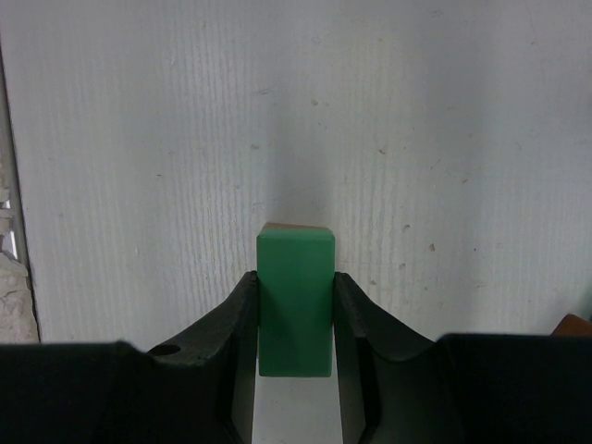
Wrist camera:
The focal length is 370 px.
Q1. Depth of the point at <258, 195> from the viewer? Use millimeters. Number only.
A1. 164

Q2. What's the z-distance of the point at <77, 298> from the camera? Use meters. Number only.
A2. 0.169

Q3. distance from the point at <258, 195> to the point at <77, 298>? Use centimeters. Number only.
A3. 9.8

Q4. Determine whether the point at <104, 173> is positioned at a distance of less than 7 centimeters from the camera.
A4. nope

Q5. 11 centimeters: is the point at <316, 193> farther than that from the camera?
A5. yep

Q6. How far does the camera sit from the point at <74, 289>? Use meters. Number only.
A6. 0.168

